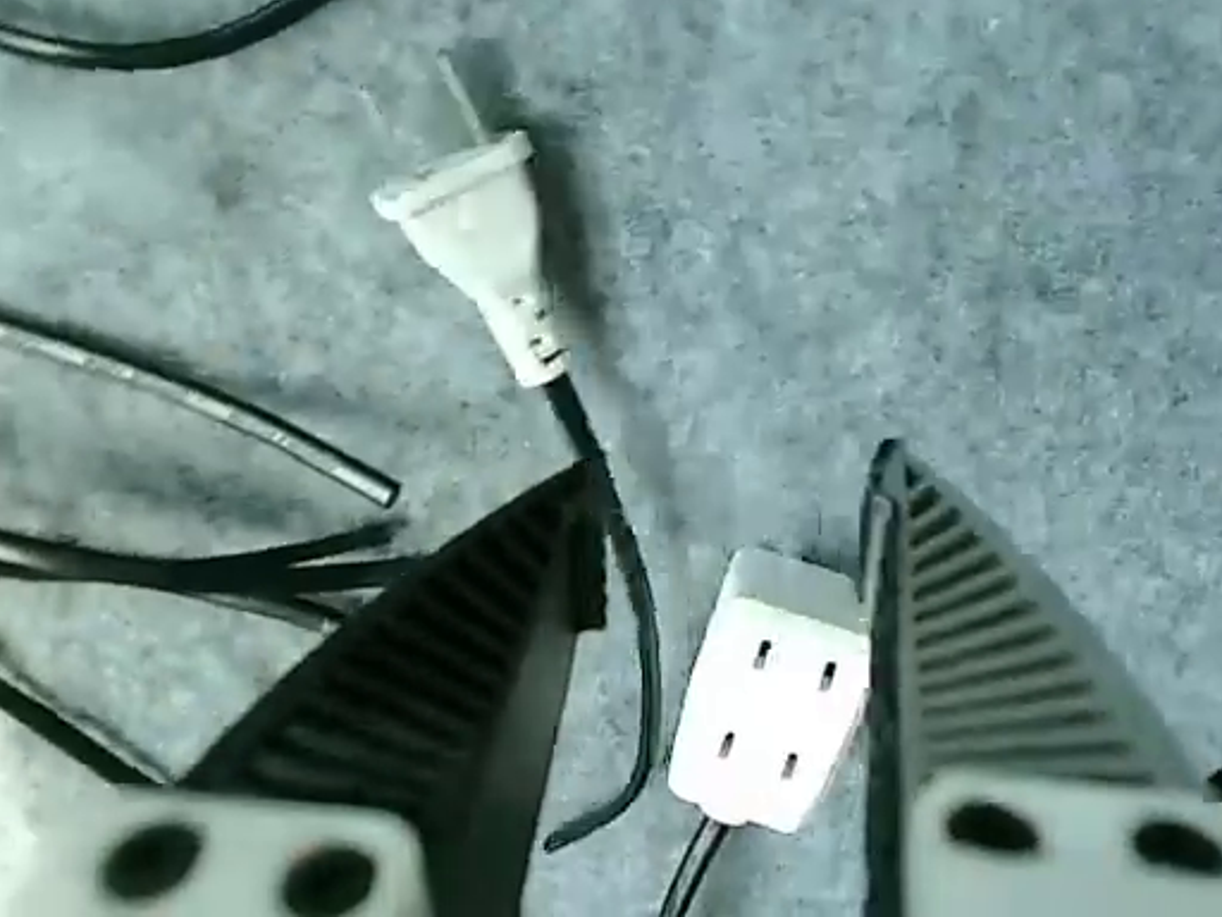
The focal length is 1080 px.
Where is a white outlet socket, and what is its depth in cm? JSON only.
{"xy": [769, 715], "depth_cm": 19.1}
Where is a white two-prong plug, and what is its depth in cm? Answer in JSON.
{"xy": [473, 232], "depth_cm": 16.4}
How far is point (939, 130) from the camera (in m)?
0.16
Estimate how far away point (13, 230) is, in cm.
17.6
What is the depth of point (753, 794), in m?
0.20
